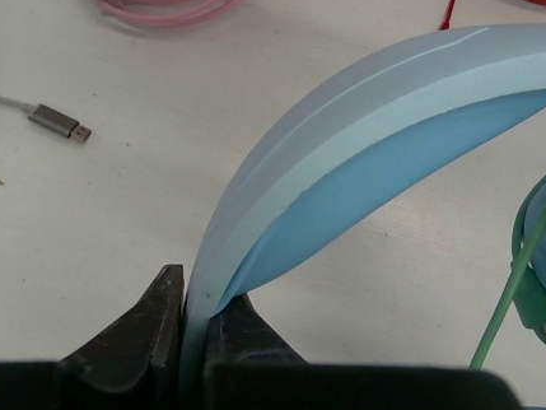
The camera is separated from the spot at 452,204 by 40.7 cm.
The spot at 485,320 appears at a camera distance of 40.6 cm.
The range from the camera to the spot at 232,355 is 8.1 cm.
